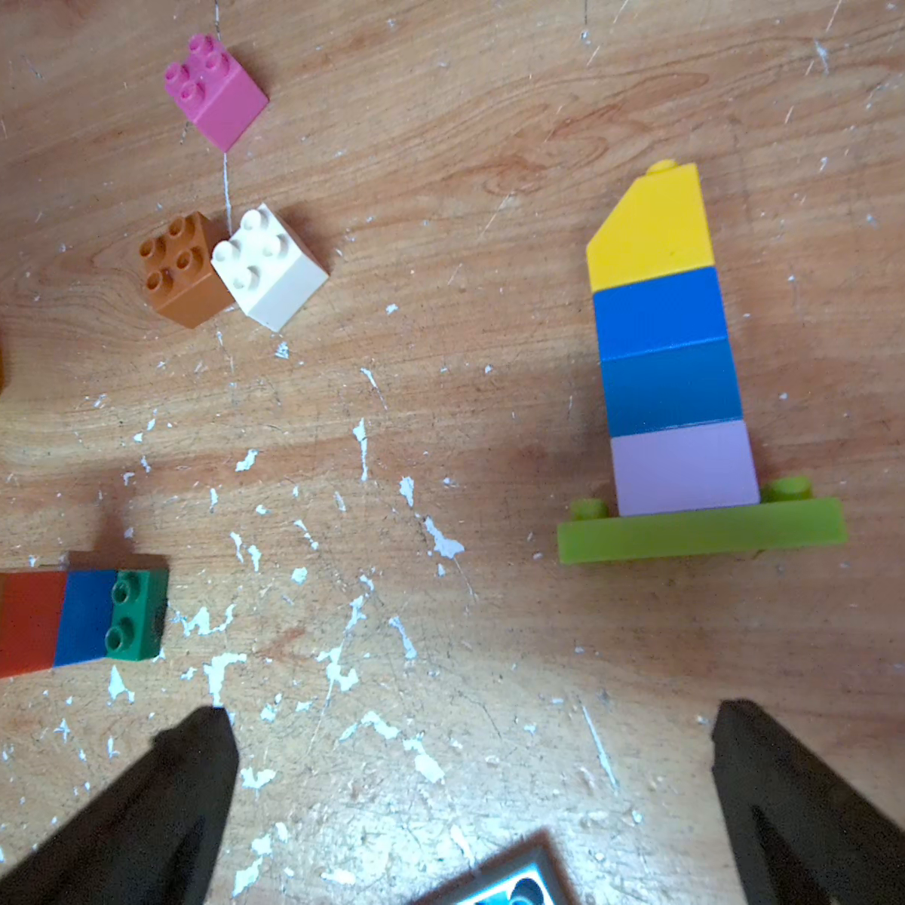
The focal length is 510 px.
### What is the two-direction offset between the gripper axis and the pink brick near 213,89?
left by 4.6in; up by 4.6in

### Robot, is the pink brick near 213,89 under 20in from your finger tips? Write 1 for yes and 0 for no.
1

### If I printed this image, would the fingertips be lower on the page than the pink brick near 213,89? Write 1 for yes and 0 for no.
1

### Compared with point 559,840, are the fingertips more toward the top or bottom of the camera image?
top

